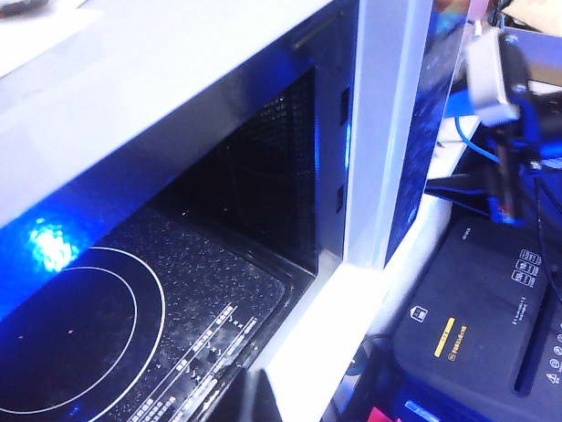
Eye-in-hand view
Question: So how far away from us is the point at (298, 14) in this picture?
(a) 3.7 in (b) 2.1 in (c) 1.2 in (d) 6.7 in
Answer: (d)

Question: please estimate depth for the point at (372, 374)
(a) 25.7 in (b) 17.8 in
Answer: (a)

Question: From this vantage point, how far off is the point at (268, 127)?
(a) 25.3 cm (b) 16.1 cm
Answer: (a)

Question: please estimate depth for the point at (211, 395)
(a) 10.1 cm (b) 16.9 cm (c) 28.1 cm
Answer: (c)

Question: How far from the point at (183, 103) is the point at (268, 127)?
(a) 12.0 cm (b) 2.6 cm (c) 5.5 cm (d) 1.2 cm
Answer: (a)

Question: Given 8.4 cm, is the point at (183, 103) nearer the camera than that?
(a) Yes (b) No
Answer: (b)

